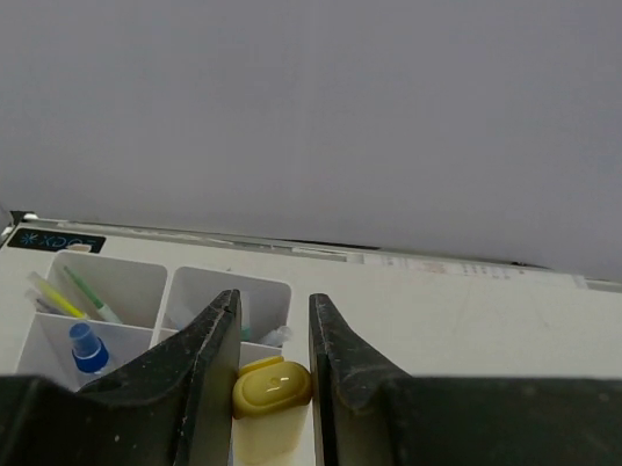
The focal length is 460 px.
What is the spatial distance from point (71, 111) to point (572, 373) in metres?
0.611

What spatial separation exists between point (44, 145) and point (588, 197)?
0.642m

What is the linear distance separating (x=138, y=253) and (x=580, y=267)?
0.583 meters

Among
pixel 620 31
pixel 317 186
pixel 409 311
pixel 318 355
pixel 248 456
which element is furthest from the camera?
pixel 317 186

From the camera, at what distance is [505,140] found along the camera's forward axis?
0.507m

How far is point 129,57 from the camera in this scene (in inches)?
17.76

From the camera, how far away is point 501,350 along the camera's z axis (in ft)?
1.639

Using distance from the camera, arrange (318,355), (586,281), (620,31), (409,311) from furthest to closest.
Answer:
(586,281) > (409,311) > (620,31) > (318,355)

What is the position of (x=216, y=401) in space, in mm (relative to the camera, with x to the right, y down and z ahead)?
(-20, 36, 96)

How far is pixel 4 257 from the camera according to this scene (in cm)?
51.0

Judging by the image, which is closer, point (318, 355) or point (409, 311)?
point (318, 355)

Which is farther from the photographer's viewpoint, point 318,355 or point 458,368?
point 458,368

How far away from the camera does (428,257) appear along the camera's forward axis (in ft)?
2.018

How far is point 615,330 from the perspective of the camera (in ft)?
1.774

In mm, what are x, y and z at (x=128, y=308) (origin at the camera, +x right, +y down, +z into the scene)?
(-158, 65, 383)

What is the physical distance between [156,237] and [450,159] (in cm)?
37.5

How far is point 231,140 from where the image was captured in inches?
20.34

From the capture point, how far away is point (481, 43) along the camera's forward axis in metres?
0.438

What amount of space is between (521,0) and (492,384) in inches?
18.37

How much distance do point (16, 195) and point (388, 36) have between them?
486 mm

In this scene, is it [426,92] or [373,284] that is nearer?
[426,92]

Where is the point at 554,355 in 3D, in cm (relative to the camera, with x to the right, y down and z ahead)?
(26.8, 13.5, 50.4)

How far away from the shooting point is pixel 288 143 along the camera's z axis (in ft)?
1.703
